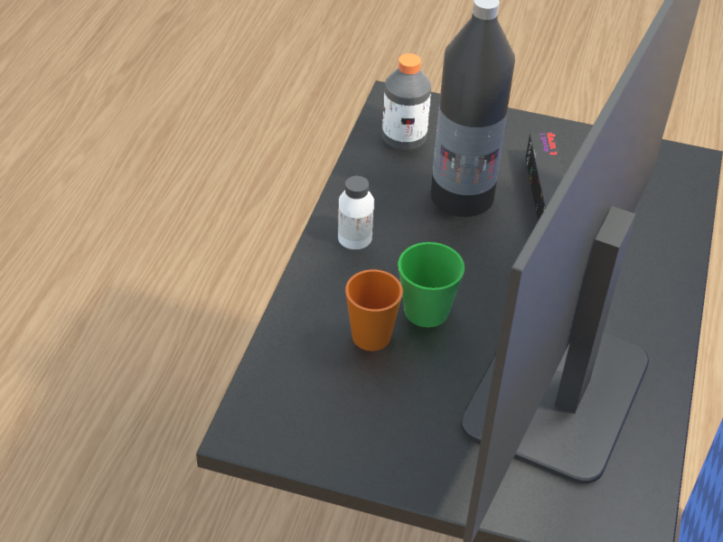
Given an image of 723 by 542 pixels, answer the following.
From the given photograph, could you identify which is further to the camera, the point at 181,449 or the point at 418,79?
the point at 181,449

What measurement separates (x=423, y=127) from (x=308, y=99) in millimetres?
1615

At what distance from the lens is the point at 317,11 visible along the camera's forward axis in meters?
3.538

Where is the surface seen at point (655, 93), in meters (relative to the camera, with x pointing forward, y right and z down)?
(1.213, 0.305, -0.184)

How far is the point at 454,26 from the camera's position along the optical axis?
350.4cm

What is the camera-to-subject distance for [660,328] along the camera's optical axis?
145.3 centimetres

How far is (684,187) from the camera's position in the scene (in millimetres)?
1638

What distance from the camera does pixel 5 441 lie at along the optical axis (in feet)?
7.914

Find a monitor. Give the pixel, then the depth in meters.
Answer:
[577, 291], 1.188 meters

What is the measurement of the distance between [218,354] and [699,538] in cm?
110.0

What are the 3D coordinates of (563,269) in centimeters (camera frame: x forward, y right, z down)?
(103.3, 17.9, -0.1)

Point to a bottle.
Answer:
(472, 114)

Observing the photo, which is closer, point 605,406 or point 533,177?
point 605,406

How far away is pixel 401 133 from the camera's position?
1655 millimetres

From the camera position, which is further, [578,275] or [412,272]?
[412,272]

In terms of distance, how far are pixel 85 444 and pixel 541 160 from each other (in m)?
1.262

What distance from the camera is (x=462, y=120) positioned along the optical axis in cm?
146.8

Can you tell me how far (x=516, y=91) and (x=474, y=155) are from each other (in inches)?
72.63

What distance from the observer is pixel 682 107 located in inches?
128.57
